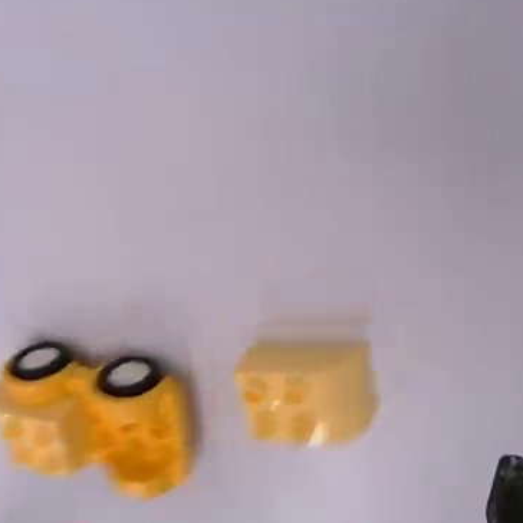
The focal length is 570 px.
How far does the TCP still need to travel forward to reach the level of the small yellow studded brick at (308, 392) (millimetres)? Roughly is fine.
about 95 millimeters

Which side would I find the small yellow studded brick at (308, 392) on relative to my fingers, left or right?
right

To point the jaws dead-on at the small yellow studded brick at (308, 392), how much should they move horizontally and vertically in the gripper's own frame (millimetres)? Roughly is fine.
right 33 millimeters / down 50 millimeters

